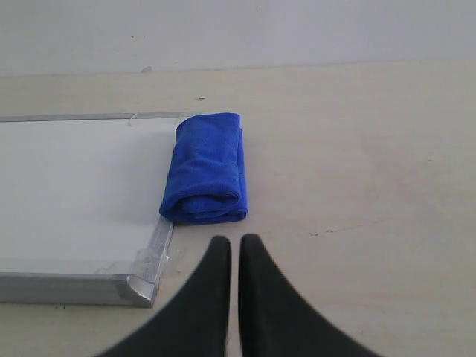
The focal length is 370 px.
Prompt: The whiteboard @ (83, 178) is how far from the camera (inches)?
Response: 17.0

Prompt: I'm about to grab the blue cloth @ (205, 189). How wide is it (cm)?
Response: 8.3

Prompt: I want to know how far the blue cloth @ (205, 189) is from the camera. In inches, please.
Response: 13.5

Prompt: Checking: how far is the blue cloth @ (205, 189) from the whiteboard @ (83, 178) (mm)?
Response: 175

